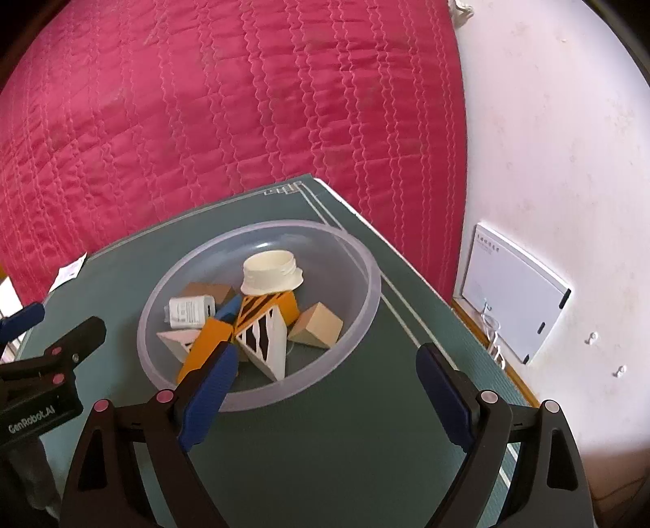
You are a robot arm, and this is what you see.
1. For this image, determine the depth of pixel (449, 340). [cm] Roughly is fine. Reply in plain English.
In camera coordinates, pixel (449, 340) has a depth of 17 cm.
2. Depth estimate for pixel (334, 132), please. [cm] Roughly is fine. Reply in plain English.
Pixel (334, 132) is at a depth of 51 cm.
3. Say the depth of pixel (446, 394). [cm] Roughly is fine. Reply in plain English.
Pixel (446, 394) sits 8 cm from the camera.
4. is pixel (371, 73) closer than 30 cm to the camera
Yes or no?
No
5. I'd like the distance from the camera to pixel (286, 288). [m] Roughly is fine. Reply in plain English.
The camera is separated from pixel (286, 288) by 0.23 m.
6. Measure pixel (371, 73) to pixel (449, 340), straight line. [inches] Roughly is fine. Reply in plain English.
The segment joining pixel (371, 73) and pixel (449, 340) has a length of 23 in.
